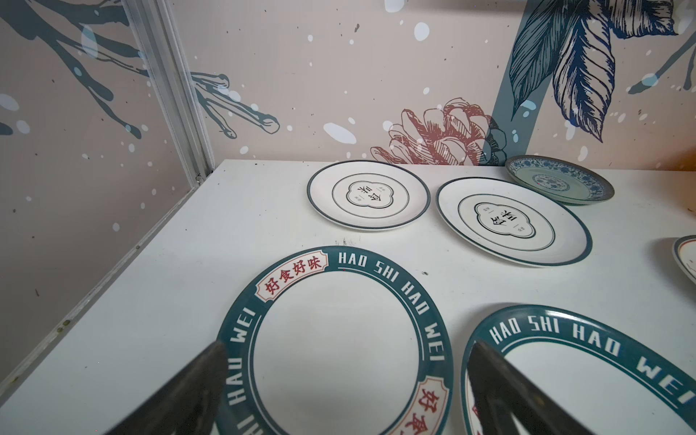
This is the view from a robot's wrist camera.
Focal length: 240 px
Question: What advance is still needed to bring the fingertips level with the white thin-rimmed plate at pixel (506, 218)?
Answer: 23.2 cm ahead.

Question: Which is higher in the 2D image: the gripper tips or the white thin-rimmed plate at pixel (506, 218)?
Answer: The white thin-rimmed plate at pixel (506, 218) is higher in the 2D image.

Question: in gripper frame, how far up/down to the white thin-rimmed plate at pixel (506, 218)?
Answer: Move the gripper 7.0 cm down.

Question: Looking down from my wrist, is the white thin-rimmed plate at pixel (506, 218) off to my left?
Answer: no

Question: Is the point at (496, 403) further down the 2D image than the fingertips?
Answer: Yes.

